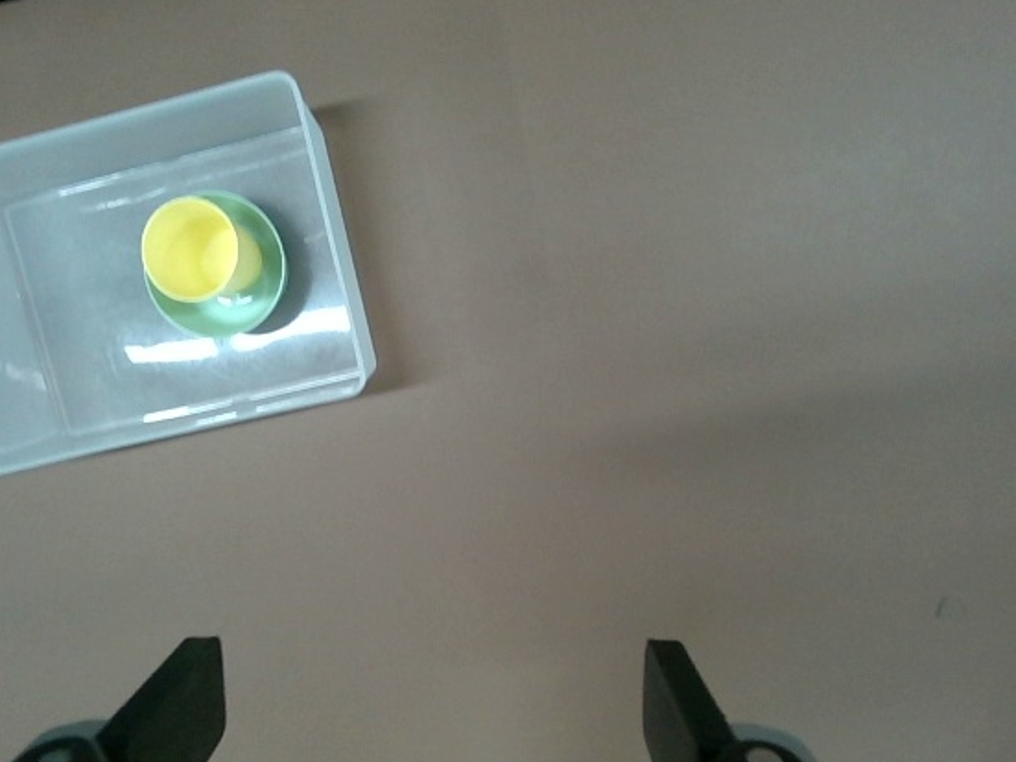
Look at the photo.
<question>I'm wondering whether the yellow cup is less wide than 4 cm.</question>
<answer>No.</answer>
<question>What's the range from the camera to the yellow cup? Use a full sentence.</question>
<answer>The depth at the yellow cup is 57.7 cm.</answer>
